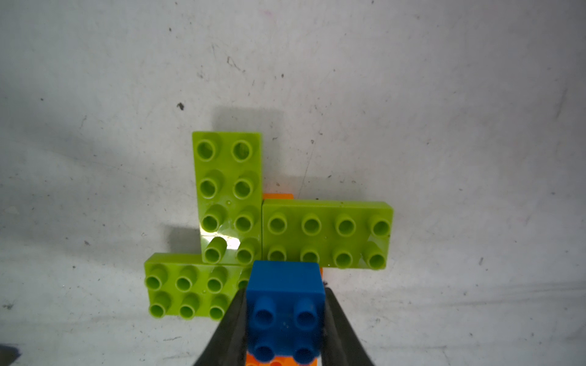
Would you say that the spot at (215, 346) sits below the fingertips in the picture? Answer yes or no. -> yes
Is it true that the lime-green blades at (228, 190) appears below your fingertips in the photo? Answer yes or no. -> no
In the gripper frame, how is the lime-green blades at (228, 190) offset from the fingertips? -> left 2.9 cm, up 4.1 cm and forward 2.4 cm
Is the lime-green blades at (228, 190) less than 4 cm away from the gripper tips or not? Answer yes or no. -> no
